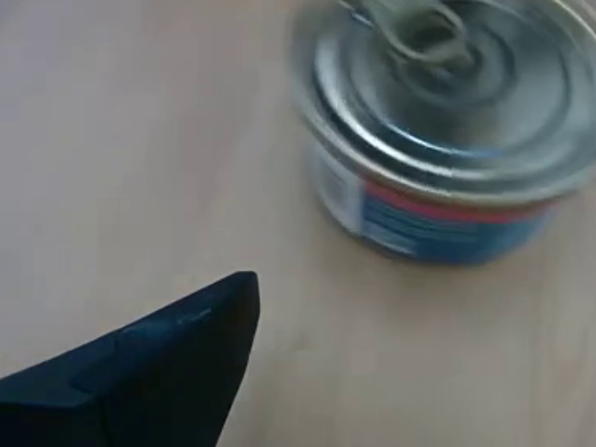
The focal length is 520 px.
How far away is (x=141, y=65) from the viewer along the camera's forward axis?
0.176 metres

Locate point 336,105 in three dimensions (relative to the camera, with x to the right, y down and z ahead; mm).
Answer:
(9, -27, 118)

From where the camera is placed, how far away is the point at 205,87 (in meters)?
0.171

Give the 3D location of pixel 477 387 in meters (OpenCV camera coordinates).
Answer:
(0.044, 0.041, 0.122)

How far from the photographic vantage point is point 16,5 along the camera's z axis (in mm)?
191

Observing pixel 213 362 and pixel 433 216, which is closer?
pixel 213 362

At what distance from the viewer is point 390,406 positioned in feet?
0.399

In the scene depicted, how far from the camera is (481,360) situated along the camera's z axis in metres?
0.125

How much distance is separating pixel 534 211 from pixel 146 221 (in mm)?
102

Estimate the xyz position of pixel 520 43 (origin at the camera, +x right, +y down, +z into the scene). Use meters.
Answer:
(0.058, -0.047, 0.125)

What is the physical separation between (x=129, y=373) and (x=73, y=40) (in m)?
0.150

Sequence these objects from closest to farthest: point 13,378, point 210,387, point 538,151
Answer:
1. point 13,378
2. point 210,387
3. point 538,151

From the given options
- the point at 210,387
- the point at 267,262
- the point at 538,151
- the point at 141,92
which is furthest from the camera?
the point at 141,92

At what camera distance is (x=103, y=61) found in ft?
0.582

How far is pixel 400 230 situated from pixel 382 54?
0.143 ft

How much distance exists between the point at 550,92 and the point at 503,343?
65 mm

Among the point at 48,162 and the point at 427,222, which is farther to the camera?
the point at 48,162

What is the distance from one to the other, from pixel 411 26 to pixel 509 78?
0.092 ft

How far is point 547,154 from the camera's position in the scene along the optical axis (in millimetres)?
111

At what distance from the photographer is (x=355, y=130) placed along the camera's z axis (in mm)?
115

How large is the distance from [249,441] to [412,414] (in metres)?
0.038

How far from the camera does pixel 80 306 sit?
0.138 m

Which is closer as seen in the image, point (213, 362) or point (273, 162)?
point (213, 362)
